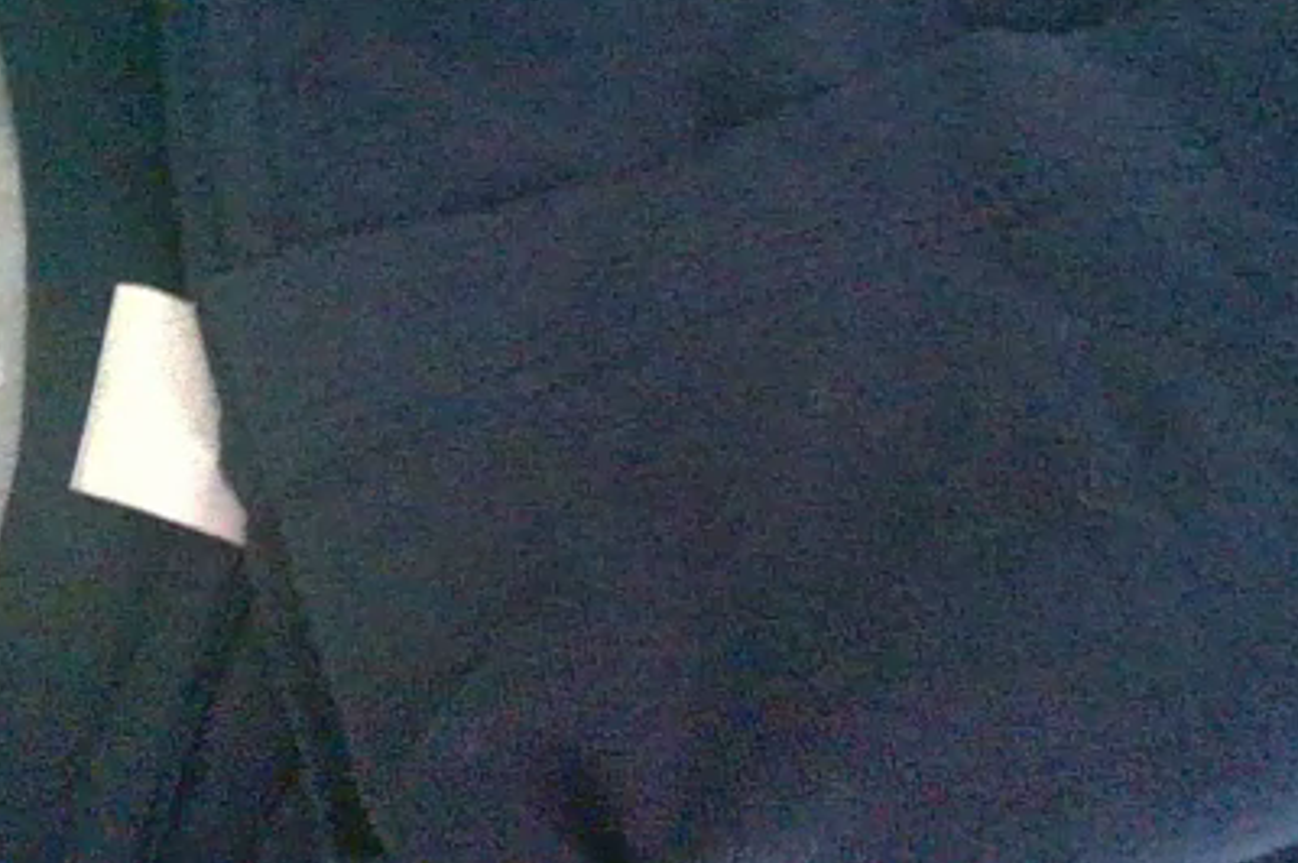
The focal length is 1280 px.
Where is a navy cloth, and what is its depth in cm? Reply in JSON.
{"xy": [955, 309], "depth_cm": 15.3}
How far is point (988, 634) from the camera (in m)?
0.136
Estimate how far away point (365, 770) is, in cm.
13.0
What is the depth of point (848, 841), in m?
0.122
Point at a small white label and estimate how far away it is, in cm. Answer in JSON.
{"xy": [154, 423], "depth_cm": 15.0}
